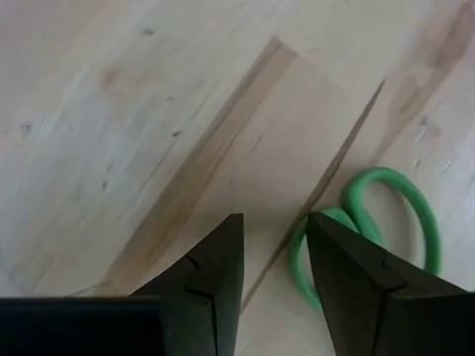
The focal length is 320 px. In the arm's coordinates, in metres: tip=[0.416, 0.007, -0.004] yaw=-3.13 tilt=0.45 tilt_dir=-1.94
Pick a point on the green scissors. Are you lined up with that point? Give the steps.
Green scissors: pixel (350, 216)
Going straight down, the gripper lands at: (279, 230)
Offset right in the picture ≈ 0.026 m
Offset up in the picture ≈ 0.005 m
Picture right, in the arm's axes = (cos(yaw), sin(yaw)) = (cos(-3.13), sin(-3.13)) = (-1.000, -0.012)
Picture up, in the arm's axes = (-sin(yaw), cos(yaw)) = (0.012, -1.000)
Move = offset right × picture right + offset up × picture up = 0.026 × (-1.000, -0.012) + 0.005 × (0.012, -1.000) = (-0.026, -0.005) m
New position = tip + move = (0.416, 0.007) + (-0.026, -0.005) = (0.390, 0.002) m
Length of the move = √((-0.026)² + (-0.005)²) = 0.026 m
Lined up (within 0.02 m)? 0.026 ≥ 0.02, so no
